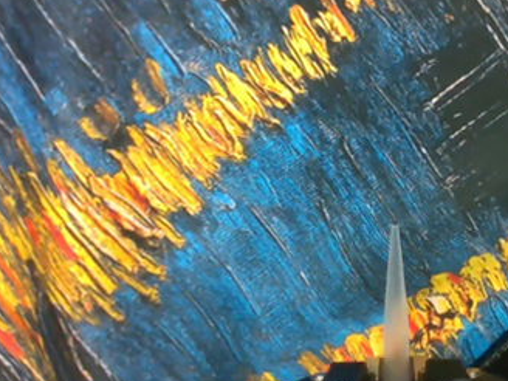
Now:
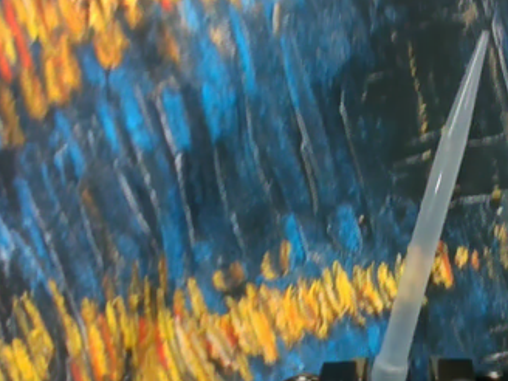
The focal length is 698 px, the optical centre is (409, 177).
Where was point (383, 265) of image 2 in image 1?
[272, 46]
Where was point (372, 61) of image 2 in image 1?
out of view
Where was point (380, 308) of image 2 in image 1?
[290, 99]
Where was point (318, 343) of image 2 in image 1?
[238, 167]
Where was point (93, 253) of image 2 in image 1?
out of view
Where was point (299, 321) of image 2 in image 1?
[208, 150]
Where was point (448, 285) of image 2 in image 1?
[351, 40]
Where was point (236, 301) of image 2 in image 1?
[123, 152]
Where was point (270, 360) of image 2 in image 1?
[195, 209]
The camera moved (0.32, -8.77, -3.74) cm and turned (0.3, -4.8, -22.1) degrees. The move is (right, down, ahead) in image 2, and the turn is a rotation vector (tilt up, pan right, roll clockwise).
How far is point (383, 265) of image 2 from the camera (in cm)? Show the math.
In image 1: (272, 46)
Lens distortion: small
With the camera's turn undone = (272, 46) rotated by (-0.3, 4.8, 22.1) degrees = (388, 21)
Disparity in y = 21 - 265 = -244 px
Pixels from centre = 21 - 177 = -156 px
Depth = (focal length * move down - pixels from centre * move ahead) / disparity = (698 * (-8.77) - (-156) * (-3.74)) / (-244) = (-6121.46 - 583.44) / (-244) = -6704.9 / (-244) = 27.5 cm
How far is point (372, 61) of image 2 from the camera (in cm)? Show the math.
In image 1: out of view, so can't triangulate
Estimated depth ~ 25.3 cm
